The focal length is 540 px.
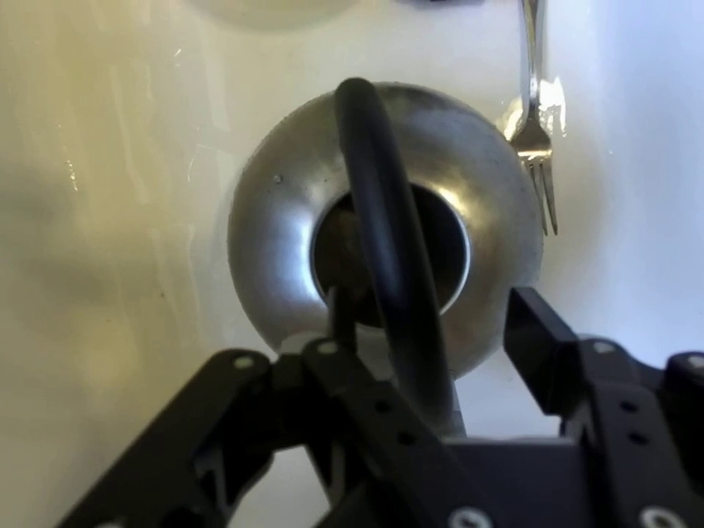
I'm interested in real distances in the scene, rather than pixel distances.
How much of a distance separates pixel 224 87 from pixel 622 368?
0.324 m

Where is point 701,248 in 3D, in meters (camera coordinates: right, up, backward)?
(0.237, 0.011, -0.375)

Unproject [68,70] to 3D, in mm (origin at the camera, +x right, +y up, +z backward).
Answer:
(-195, 133, -364)

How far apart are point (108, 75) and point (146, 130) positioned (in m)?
0.044

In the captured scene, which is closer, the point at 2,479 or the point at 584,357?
the point at 584,357

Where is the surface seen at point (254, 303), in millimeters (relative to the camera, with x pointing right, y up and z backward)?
(-54, -22, -295)

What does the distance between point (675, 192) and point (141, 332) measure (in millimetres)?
385

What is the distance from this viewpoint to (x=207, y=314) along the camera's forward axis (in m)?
0.390

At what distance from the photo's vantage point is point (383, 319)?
16.9cm

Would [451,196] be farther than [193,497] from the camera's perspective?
Yes

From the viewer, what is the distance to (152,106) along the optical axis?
1.214 ft

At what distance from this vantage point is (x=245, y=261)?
0.291 metres

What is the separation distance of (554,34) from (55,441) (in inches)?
17.01

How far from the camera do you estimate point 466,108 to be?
296 mm

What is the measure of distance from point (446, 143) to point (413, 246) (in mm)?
129

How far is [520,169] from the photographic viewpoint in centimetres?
29.6

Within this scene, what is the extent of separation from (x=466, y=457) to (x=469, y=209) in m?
0.187

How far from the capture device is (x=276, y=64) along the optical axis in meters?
0.367

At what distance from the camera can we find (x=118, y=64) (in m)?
0.365

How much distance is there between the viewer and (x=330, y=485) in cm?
11.1

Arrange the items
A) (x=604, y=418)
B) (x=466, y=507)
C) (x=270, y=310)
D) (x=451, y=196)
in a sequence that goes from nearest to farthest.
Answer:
(x=466, y=507) → (x=604, y=418) → (x=451, y=196) → (x=270, y=310)

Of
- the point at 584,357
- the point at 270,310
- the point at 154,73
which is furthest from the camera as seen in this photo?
the point at 154,73

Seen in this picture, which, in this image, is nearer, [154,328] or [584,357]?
[584,357]
